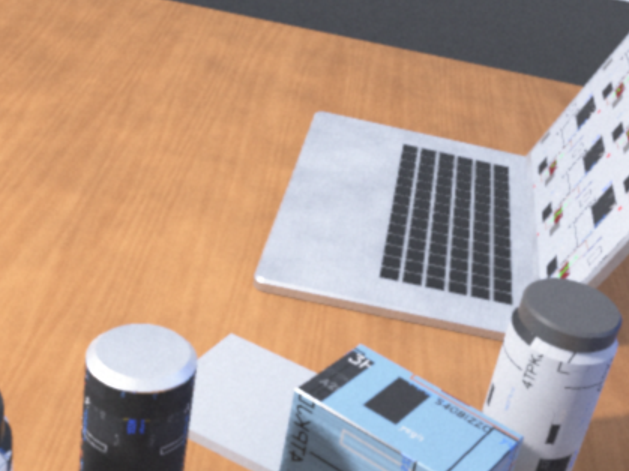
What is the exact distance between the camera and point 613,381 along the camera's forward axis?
2.644ft

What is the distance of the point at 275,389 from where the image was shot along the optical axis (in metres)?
0.727

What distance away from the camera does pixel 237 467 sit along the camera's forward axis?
2.193 feet

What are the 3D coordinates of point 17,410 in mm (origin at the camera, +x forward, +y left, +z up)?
(686, 182, -109)

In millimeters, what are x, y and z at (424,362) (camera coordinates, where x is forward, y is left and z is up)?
(792, -82, -95)

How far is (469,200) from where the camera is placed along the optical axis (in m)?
1.006

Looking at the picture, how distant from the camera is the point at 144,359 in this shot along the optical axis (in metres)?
0.532

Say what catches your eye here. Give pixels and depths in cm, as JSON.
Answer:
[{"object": "laptop", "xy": [490, 206], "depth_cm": 100.0}, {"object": "box", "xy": [397, 464], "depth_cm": 58.6}, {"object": "jar", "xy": [553, 377], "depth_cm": 62.8}]

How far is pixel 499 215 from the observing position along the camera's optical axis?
988mm

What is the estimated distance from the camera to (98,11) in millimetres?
1291

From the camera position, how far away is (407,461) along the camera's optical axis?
580 mm
